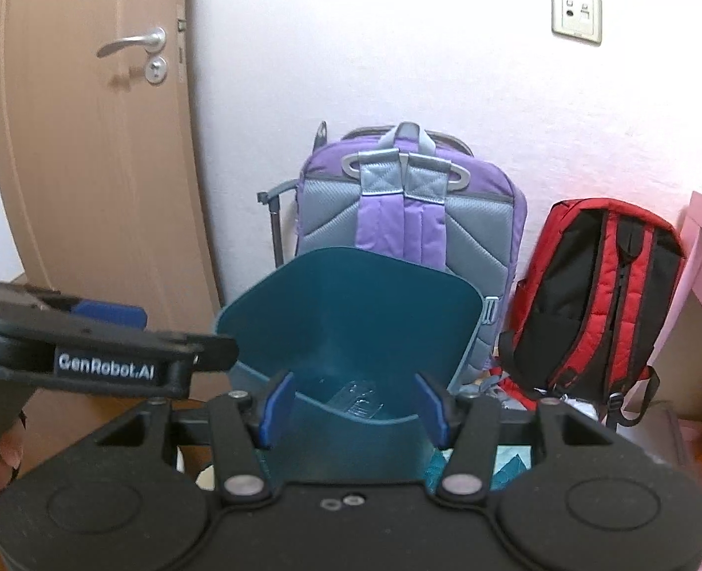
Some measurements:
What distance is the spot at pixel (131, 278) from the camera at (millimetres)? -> 831mm
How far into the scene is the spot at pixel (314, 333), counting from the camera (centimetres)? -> 49.0cm
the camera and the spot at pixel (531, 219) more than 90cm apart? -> no
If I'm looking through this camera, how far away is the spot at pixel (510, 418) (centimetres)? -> 8.5cm
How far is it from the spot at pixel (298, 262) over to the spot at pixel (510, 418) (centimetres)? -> 36.7cm
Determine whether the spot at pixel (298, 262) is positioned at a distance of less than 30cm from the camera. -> no
